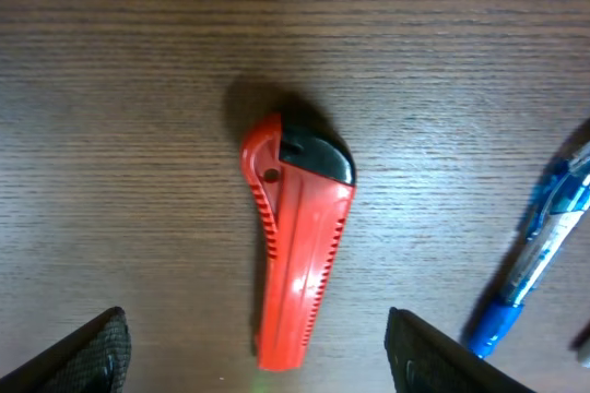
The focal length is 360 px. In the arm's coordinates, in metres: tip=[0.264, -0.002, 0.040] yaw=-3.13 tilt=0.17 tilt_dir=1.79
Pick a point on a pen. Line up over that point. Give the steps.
Pen: at (573, 192)
Going straight down, the gripper lands at: (256, 210)
Gap right in the picture: about 0.114 m
Gap up in the picture: about 0.013 m
Picture right, in the arm's axes = (cos(yaw), sin(yaw)) = (cos(-3.13), sin(-3.13)) = (-1.000, -0.012)
Picture up, in the arm's axes = (-sin(yaw), cos(yaw)) = (0.012, -1.000)
Move = gap right * picture right + gap up * picture up = 0.114 * (-1.000, -0.012) + 0.013 * (0.012, -1.000) = (-0.114, -0.014) m
New position = tip + move = (0.264, -0.002) + (-0.114, -0.014) = (0.150, -0.016) m
Length of the move = sqrt((-0.114)^2 + (-0.014)^2) = 0.115 m
Lined up to begin with (within 0.02 m)? 0.115 >= 0.02, so no
